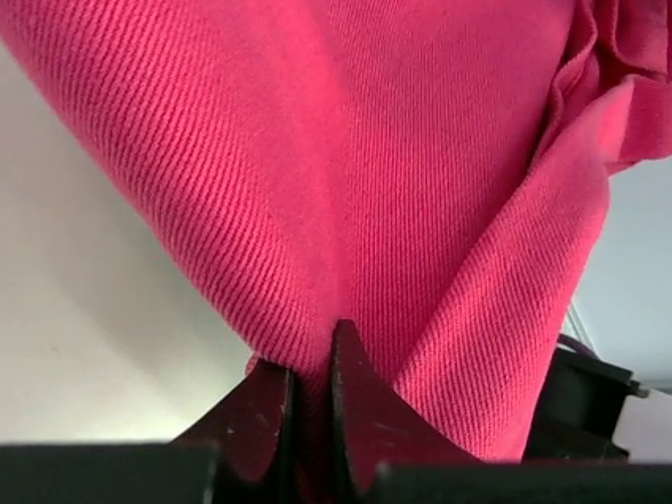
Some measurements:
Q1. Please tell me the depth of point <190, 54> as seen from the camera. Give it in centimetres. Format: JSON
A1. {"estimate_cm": 12.1}

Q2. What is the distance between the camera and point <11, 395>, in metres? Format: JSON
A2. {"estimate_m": 0.243}

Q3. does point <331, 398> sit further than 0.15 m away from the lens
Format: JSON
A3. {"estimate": false}

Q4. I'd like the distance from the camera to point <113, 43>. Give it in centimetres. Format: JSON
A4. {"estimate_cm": 11.3}

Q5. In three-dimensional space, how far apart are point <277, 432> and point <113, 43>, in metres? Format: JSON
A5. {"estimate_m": 0.077}

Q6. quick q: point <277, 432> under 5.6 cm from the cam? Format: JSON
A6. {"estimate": false}

